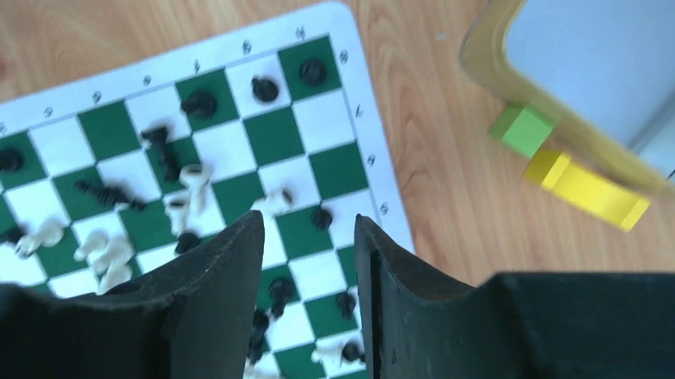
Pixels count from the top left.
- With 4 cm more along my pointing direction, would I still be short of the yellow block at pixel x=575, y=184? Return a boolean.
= true
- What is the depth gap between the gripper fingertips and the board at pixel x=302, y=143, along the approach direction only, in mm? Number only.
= 104
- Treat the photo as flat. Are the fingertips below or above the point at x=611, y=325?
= above
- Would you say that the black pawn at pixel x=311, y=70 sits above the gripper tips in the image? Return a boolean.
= true
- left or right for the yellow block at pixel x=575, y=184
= right
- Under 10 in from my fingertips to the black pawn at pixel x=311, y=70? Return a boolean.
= true
